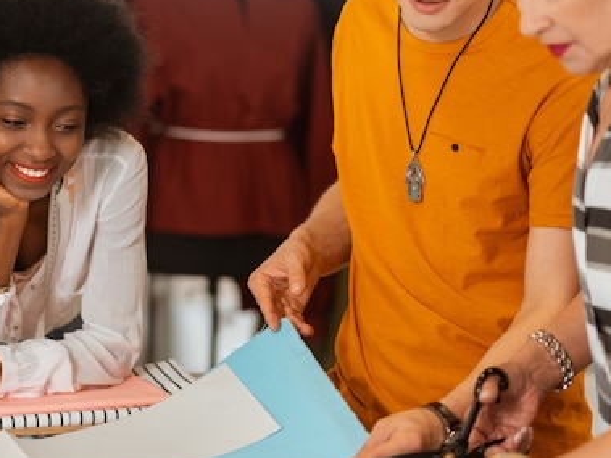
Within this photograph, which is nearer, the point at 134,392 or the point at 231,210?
the point at 134,392

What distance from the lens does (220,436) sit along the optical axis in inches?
67.3

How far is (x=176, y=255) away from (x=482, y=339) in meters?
2.03

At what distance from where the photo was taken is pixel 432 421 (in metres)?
1.52

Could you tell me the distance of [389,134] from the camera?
189cm

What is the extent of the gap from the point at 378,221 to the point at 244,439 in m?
0.37

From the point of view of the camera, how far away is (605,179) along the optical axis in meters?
1.34

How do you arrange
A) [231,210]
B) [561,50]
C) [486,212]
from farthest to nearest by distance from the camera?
[231,210]
[486,212]
[561,50]

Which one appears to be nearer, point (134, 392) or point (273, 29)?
point (134, 392)

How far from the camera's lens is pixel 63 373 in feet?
6.74

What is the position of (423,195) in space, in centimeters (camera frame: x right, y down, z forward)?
(15, -4, 183)

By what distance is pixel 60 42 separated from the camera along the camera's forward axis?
2190 mm

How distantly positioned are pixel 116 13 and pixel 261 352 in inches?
28.3

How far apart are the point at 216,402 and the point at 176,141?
6.31ft

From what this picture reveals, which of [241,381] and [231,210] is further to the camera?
[231,210]

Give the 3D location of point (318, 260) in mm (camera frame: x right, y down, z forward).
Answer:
(19, 45, 2029)

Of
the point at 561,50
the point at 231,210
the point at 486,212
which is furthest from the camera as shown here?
the point at 231,210

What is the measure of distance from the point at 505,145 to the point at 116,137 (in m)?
0.80

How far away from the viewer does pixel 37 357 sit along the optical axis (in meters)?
2.05

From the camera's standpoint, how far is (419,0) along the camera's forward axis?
1732 millimetres

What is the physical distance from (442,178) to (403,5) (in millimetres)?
225

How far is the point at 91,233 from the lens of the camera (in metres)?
2.24

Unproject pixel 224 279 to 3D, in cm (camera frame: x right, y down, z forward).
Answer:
(-22, 14, 390)
